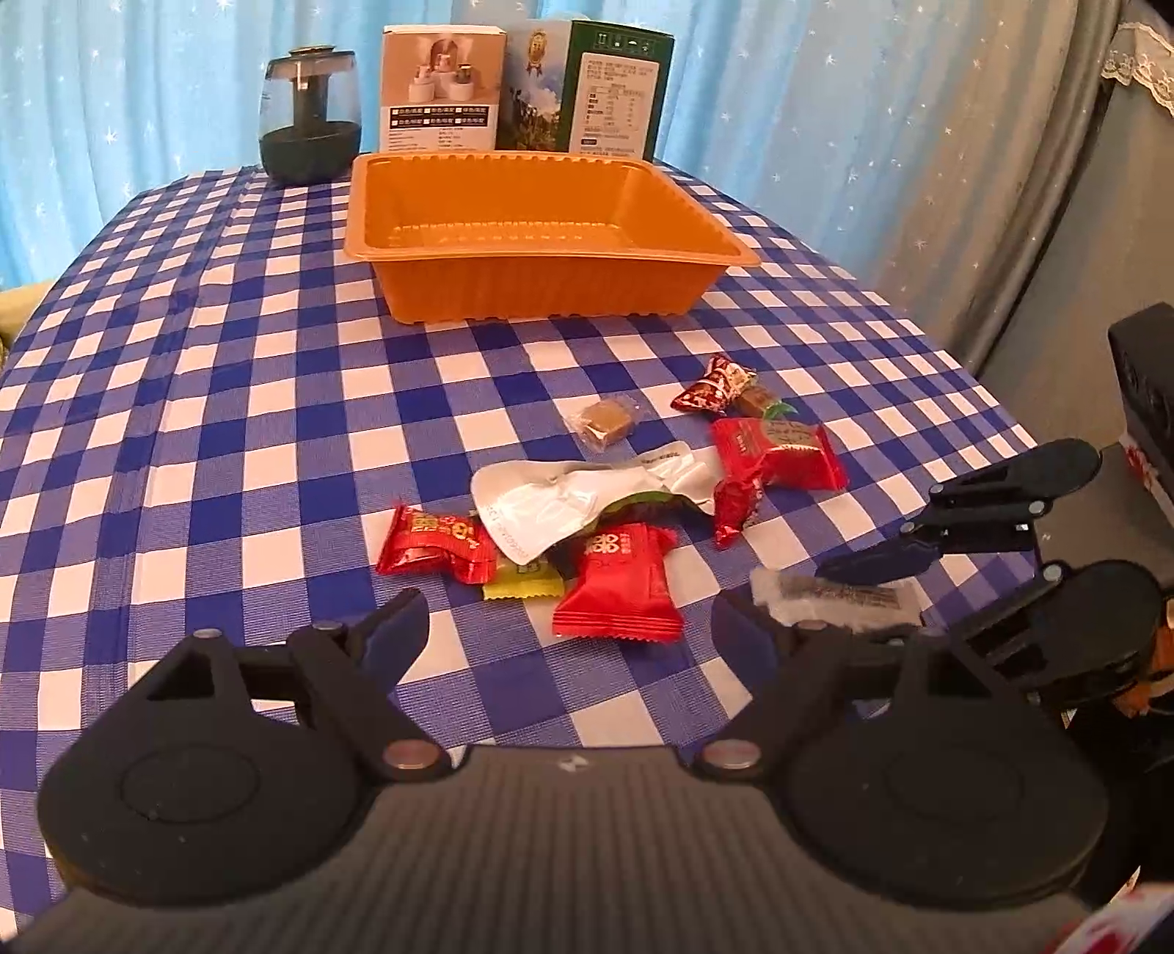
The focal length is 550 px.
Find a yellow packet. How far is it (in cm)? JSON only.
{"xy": [527, 581], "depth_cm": 21.2}
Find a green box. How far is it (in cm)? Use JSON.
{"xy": [580, 84], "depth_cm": 46.2}
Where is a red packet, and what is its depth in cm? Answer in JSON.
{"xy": [621, 597], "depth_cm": 19.5}
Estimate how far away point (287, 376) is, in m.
0.288
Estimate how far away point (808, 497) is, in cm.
28.1
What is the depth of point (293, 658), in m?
0.080
